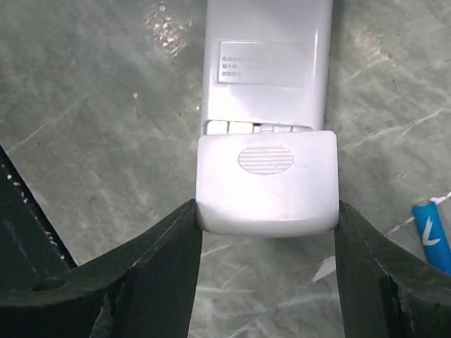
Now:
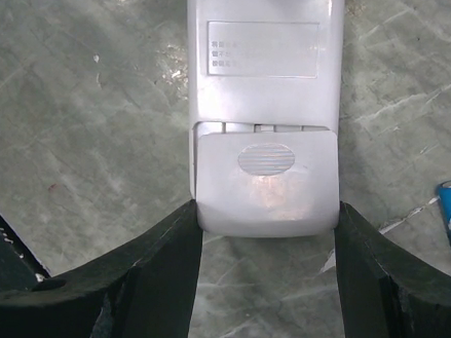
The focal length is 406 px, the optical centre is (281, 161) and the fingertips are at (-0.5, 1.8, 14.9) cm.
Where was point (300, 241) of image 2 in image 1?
[294, 252]
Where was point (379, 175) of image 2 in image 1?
[362, 196]
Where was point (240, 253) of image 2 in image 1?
[243, 261]
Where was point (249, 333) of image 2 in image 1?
[248, 336]
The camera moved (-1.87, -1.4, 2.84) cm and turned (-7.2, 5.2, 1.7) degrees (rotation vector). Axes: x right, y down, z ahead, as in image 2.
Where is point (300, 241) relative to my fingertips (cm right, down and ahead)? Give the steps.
In image 1: (294, 252)
Lens distortion: small
Without the rotation = (294, 252) rotated by (7.2, -5.2, -1.7) degrees = (259, 200)
Shift in x = 259 − 300 = -41 px
Pixels from centre = 259 − 281 = -22 px
Depth = (focal length × move right − pixels from centre × move ahead) / shift = (406 × (-1.87) − (-22) × 2.84) / (-41) = (-759.22 − (-62.48)) / (-41) = -696.74 / (-41) = 17.0 cm
Right of the camera = (x − centre x) × depth / focal length = (300 − 281) × 17.0 / 406 = 0.8 cm
Down from the camera = (y − centre y) × depth / focal length = (241 − 161) × 17.0 / 406 = 3.3 cm
From the fingertips = (right, down, depth) − fingertips = (0.8, 3.3, 17.0) − (-0.5, 1.8, 14.9) = (1.3, 1.5, 2.1) cm
Between the fingers? no
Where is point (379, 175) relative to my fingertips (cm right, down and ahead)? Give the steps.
In image 1: (362, 196)
Lens distortion: small
Without the rotation = (362, 196) rotated by (7.2, -5.2, -1.7) degrees = (324, 143)
Shift in x = 324 − 379 = -55 px
Pixels from centre = 324 − 281 = 43 px
Depth = (focal length × move right − pixels from centre × move ahead) / shift = (406 × (-1.87) − 43 × 2.84) / (-55) = (-759.22 − 122.12) / (-55) = -881.34 / (-55) = 16.0 cm
Right of the camera = (x − centre x) × depth / focal length = (379 − 281) × 16.0 / 406 = 3.9 cm
Down from the camera = (y − centre y) × depth / focal length = (175 − 161) × 16.0 / 406 = 0.6 cm
From the fingertips = (right, down, depth) − fingertips = (3.9, 0.6, 16.0) − (-0.5, 1.8, 14.9) = (4.4, -1.2, 1.1) cm
Between the fingers? no
